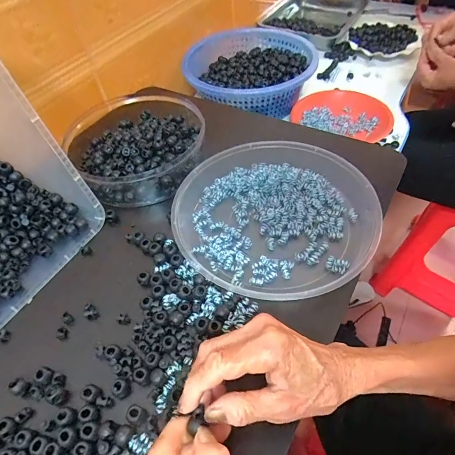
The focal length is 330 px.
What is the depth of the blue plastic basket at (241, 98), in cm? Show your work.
Endpoints: (186, 51), (306, 81)
Actual span ≈ 26.6 cm
Span in pixels = √((306 - 186)² + (81 - 51)²) = 124 px
Distance = focal length × actual span / span in pixels = 330 × 26.6 / 124 = 70.8 cm
